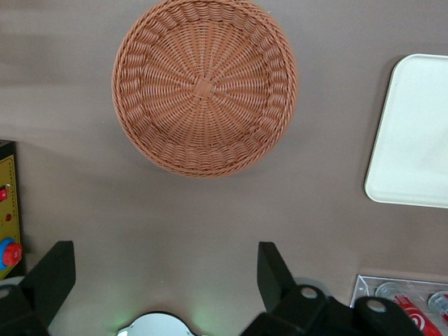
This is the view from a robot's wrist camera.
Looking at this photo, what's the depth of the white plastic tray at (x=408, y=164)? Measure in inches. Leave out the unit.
22.1
